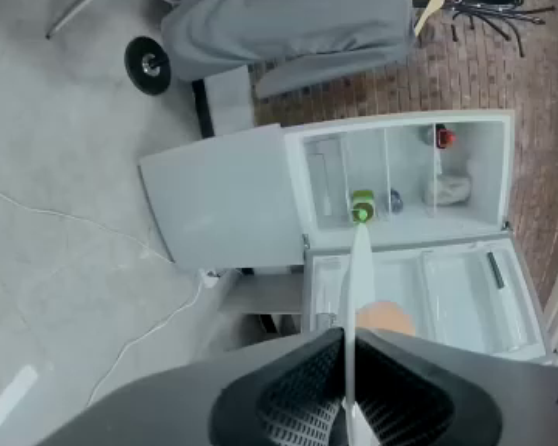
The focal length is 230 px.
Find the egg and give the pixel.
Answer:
(391, 319)

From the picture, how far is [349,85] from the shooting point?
1.096m

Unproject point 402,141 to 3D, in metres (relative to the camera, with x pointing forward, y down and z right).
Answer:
(1.014, -0.417, 0.598)

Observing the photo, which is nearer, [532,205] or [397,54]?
[397,54]

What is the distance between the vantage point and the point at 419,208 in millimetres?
965

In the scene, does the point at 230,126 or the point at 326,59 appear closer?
the point at 326,59

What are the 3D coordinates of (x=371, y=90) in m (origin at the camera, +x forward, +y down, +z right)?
(1.069, -0.717, 0.455)

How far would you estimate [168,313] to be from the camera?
1070 millimetres

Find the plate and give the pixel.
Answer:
[360,301]

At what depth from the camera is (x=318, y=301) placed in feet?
2.313

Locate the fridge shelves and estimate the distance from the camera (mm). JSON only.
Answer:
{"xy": [400, 181], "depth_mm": 1095}

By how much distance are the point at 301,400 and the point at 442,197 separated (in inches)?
43.33

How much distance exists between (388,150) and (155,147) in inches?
45.00

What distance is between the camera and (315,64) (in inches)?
29.06

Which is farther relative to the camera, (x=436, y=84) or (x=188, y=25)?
(x=436, y=84)

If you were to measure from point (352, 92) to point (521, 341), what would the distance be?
131.9 cm

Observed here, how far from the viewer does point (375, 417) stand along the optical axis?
0.257 feet

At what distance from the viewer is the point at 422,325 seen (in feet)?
1.801

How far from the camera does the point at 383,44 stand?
2.059 feet

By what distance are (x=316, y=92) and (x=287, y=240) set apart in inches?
33.32
